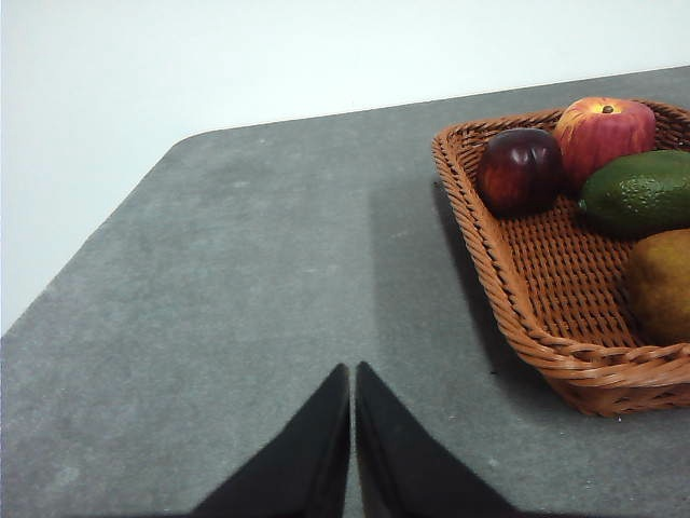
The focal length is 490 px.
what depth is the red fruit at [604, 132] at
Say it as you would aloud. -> Thirty-five centimetres
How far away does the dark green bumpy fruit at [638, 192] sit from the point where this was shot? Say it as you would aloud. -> Thirty-one centimetres
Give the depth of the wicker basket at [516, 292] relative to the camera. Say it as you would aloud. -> Twenty-three centimetres
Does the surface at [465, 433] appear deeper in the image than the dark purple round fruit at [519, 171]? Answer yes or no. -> No
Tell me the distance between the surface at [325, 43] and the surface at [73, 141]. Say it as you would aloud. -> Forty centimetres
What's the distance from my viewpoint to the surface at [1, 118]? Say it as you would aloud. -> Seventy centimetres
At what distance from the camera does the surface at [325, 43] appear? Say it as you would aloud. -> Sixty-six centimetres
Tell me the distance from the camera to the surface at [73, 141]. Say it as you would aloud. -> Seventy-three centimetres
